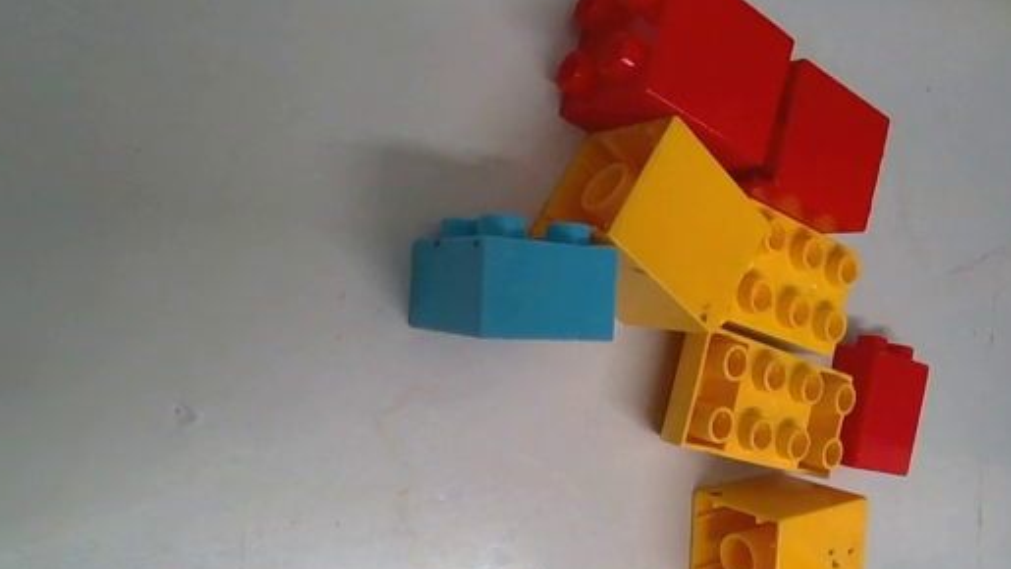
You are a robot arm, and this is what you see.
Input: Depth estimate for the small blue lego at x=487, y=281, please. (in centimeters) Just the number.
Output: 14.3
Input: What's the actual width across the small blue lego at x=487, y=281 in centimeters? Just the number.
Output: 2.4
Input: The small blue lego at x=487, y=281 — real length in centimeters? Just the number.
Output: 4.2
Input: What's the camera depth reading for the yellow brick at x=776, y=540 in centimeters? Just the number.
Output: 20.0
